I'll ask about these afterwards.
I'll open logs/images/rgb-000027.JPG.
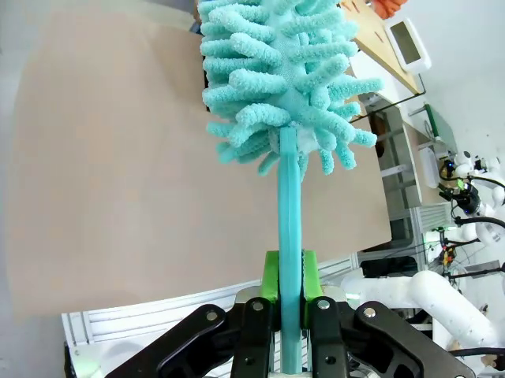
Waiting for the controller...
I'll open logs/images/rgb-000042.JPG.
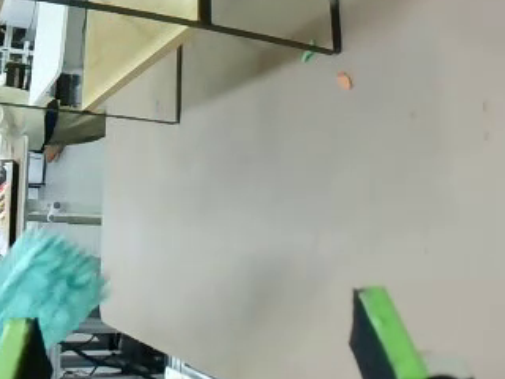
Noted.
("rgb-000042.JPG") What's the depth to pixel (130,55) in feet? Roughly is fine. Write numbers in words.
two feet
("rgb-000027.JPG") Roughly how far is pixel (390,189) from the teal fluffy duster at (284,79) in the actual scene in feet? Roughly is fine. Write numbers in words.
eleven feet
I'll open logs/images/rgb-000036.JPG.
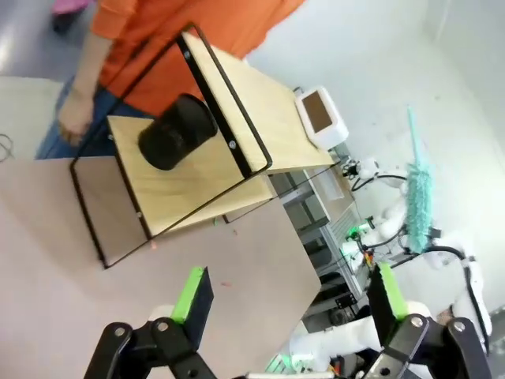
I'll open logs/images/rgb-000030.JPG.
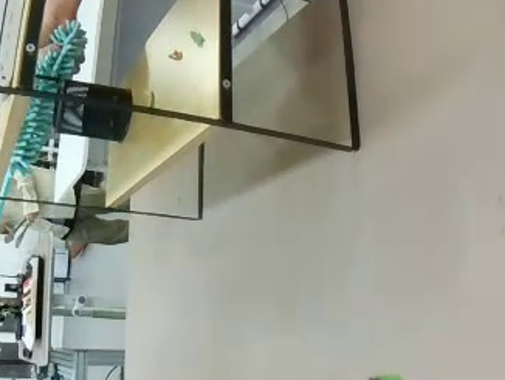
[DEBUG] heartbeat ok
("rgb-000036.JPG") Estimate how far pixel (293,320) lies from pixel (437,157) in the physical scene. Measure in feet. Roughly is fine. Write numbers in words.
ten feet
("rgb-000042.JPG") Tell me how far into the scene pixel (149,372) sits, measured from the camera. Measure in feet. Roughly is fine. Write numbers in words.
nine feet
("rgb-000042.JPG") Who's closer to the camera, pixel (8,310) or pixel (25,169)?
pixel (8,310)
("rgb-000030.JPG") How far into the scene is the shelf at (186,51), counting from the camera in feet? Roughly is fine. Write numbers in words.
two feet
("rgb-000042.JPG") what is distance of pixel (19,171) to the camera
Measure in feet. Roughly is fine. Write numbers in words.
eight feet
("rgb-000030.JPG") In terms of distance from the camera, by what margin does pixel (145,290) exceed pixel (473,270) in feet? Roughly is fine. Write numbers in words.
two feet
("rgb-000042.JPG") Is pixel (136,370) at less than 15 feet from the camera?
yep
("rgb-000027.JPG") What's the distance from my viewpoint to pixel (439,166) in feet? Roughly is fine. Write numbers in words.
six feet
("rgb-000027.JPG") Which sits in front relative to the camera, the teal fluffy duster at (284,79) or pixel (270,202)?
the teal fluffy duster at (284,79)
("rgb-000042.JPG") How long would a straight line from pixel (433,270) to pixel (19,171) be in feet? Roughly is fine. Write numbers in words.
seven feet
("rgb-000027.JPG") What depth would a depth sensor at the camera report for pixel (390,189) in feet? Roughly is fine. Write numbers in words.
ten feet
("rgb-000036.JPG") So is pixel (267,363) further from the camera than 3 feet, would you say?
nope
